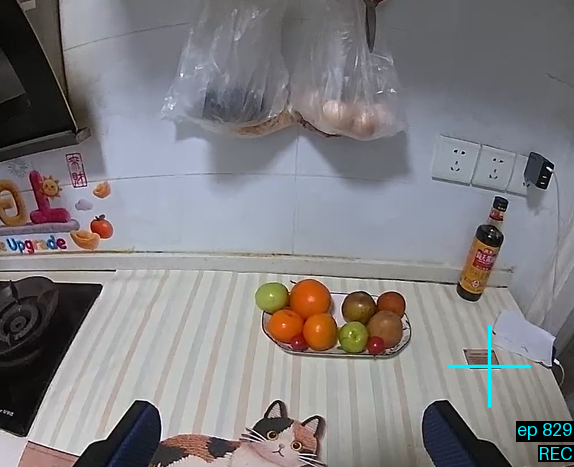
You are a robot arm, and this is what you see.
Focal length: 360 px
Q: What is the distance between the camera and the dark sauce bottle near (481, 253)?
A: 65.5 centimeters.
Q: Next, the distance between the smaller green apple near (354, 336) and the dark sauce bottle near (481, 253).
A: 34.1 centimeters.
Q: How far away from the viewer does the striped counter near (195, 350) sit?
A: 58.0 centimeters.
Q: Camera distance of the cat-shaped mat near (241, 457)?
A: 41.3 centimeters.
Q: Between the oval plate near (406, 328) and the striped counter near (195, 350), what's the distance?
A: 38.5 centimeters.
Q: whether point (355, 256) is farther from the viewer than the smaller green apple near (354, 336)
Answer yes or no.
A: Yes.
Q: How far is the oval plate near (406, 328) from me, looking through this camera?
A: 60.8 centimeters.
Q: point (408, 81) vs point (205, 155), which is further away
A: Point (205, 155).
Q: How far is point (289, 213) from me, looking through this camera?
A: 71.0 centimeters.
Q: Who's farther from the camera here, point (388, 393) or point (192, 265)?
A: Point (192, 265).
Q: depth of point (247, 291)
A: 72.1 centimeters.
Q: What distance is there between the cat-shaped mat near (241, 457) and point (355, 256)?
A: 48.1 centimeters.
